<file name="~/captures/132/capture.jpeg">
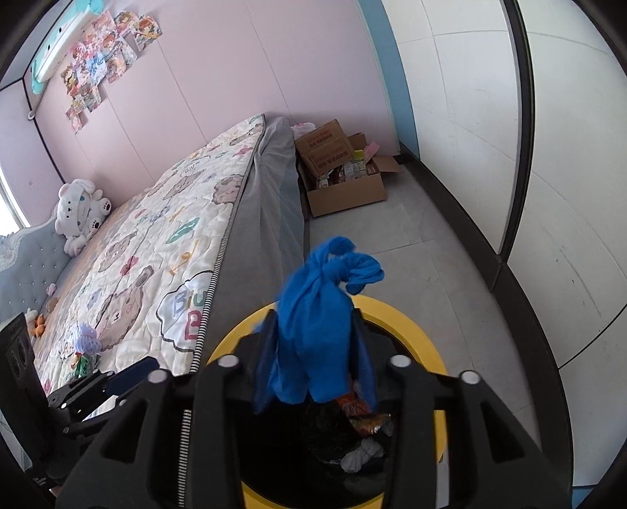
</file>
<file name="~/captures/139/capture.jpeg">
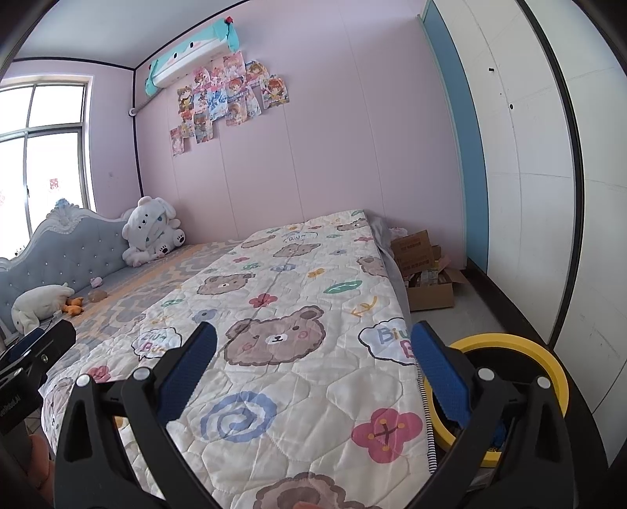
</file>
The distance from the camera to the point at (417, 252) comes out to 144 centimeters.
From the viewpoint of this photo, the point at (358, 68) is 135 centimeters away.
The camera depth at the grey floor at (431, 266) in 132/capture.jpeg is 90 centimeters.
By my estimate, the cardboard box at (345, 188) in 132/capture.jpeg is 129 centimeters from the camera.
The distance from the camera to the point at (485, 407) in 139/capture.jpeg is 5 centimeters.
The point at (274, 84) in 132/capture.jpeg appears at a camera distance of 117 centimeters.
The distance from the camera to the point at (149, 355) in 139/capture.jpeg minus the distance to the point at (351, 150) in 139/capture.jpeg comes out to -113 centimeters.
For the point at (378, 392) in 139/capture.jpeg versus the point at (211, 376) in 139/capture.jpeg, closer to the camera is the point at (378, 392) in 139/capture.jpeg.
